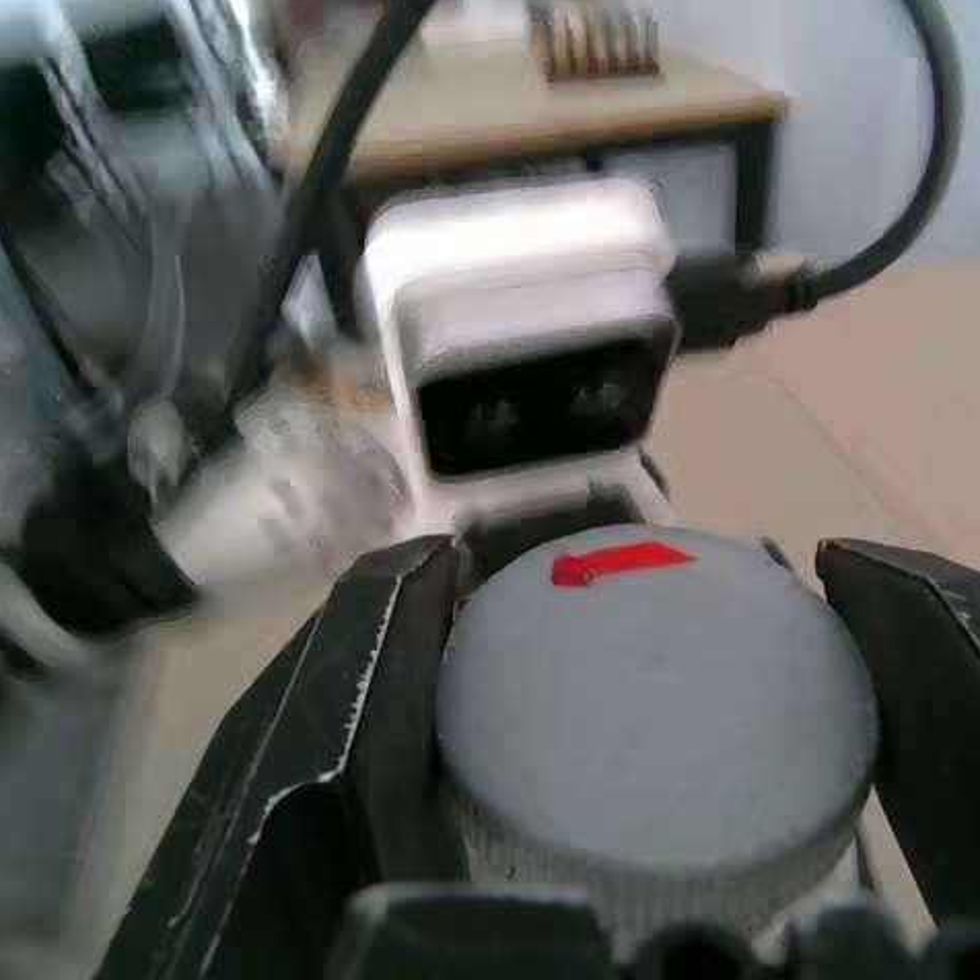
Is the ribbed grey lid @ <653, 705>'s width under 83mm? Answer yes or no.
Yes
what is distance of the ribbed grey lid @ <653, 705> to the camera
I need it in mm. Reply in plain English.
Relative to the camera, the ribbed grey lid @ <653, 705> sits at a depth of 82mm.
